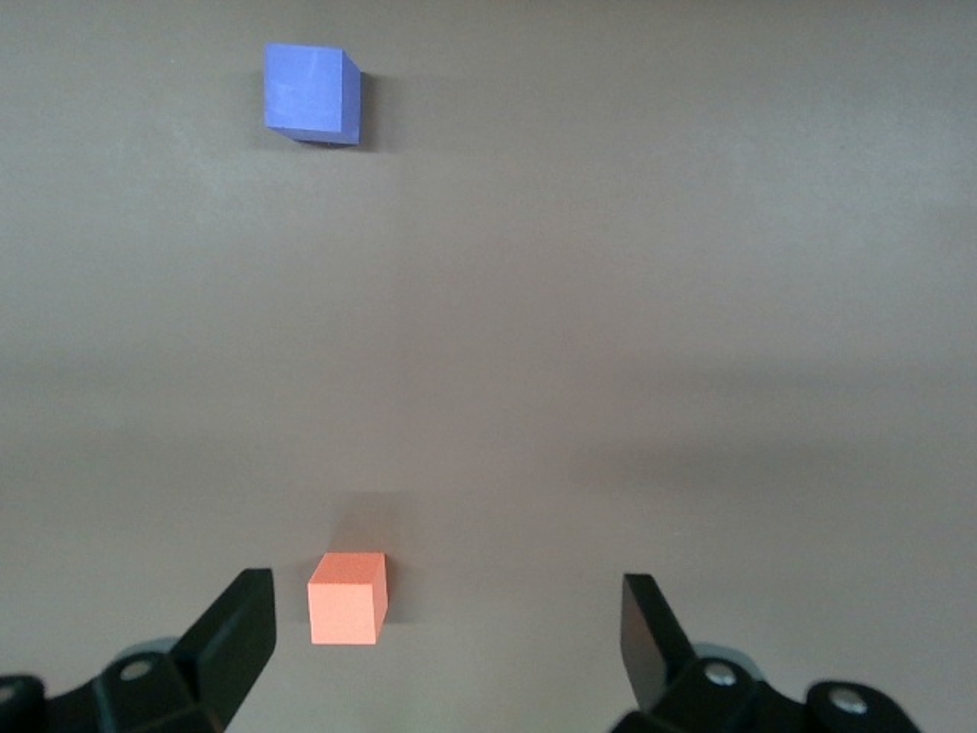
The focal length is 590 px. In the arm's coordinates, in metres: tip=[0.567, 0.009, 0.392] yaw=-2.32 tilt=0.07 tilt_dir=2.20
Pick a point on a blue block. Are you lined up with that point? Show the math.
Blue block: pixel (310, 80)
Spot straight below the gripper: (482, 354)
Error right in the picture ≈ -0.127 m
Error up in the picture ≈ 0.223 m
Picture right, in the arm's axes = (cos(yaw), sin(yaw)) = (cos(-2.32), sin(-2.32)) = (-0.681, -0.732)
Picture up, in the arm's axes = (-sin(yaw), cos(yaw)) = (0.732, -0.681)
Move = error right × picture right + error up × picture up = -0.127 × (-0.681, -0.732) + 0.223 × (0.732, -0.681) = (0.250, -0.059) m
Goal = tip + move = (0.567, 0.009) + (0.250, -0.059) = (0.817, -0.050) m
Length of the move = √(0.250² + (-0.059)²) = 0.257 m
Lined up (within 0.02 m)? 0.257 ≥ 0.02, so no
